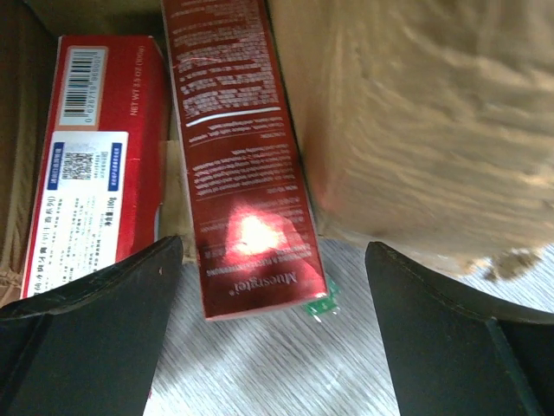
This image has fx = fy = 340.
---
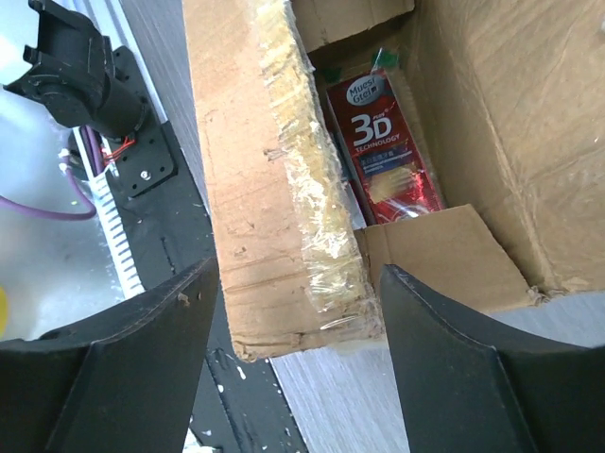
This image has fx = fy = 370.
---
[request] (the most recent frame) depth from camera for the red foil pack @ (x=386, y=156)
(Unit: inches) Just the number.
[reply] 12.3
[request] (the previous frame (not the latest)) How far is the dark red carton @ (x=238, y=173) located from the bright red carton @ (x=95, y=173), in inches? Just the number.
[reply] 2.6
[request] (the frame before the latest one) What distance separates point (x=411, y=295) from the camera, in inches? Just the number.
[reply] 3.9
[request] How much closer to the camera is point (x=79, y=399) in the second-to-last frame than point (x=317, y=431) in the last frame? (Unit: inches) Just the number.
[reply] 10.3
